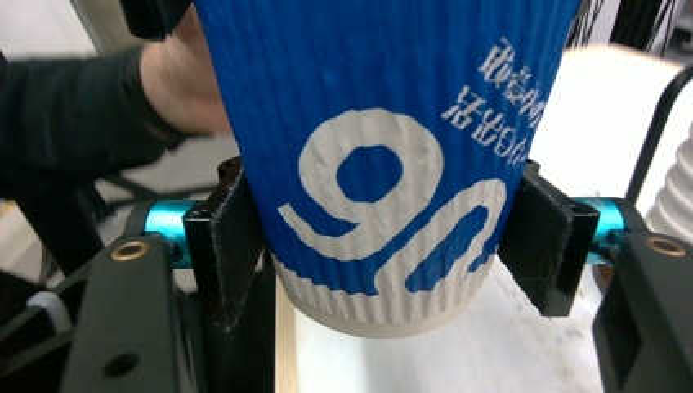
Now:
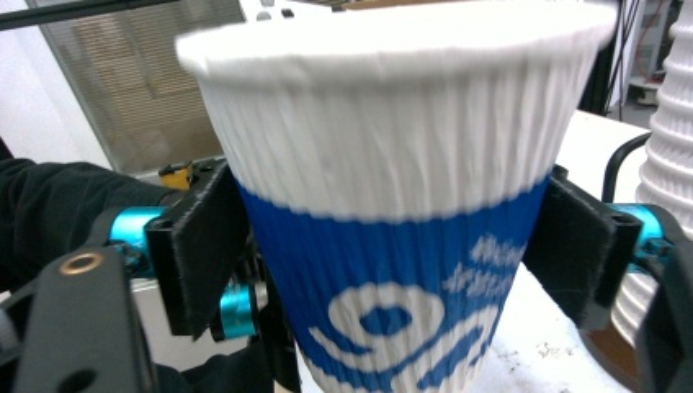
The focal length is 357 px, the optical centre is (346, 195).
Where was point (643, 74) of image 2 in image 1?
[691, 14]
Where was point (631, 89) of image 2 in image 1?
[677, 31]
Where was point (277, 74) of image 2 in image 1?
out of view
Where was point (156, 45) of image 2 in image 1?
out of view
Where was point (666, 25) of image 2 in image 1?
out of view
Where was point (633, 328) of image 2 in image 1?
hidden
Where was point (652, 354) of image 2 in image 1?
on the gripper
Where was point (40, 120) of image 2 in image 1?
[40, 36]
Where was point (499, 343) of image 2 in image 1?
[507, 280]
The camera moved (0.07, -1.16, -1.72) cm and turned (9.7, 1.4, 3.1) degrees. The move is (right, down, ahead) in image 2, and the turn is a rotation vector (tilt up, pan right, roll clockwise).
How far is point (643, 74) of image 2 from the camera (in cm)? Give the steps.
Match in image 1: (691, 14)
Lens distortion: small
With the camera's turn undone = (691, 14) rotated by (-9.7, -1.4, -3.1) degrees = (644, 71)
Parallax in y = 71 - 74 = -3 px, too small to triangulate
Depth: about 241.6 cm
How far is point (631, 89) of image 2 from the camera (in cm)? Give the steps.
Match in image 1: (677, 31)
Lens distortion: small
With the camera's turn undone = (677, 31) rotated by (-9.7, -1.4, -3.1) degrees = (634, 86)
Parallax in x = 634 - 631 = 3 px, too small to triangulate
Depth: about 242.2 cm
